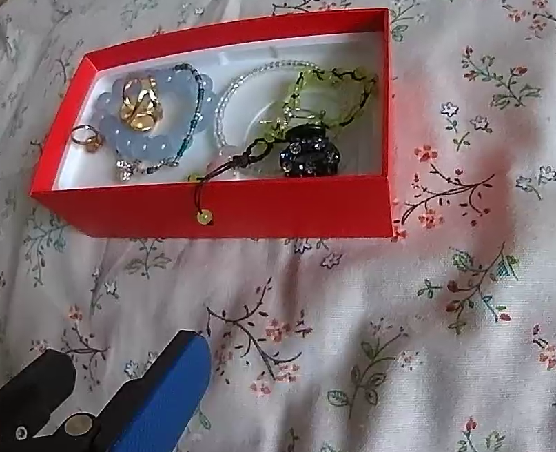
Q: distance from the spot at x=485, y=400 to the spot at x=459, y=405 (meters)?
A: 0.011 meters.
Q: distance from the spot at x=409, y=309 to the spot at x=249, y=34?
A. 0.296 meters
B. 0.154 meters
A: B
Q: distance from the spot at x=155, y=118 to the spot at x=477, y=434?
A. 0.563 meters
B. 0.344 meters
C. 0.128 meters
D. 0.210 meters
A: D
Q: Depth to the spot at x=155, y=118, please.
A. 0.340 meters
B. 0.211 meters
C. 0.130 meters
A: B
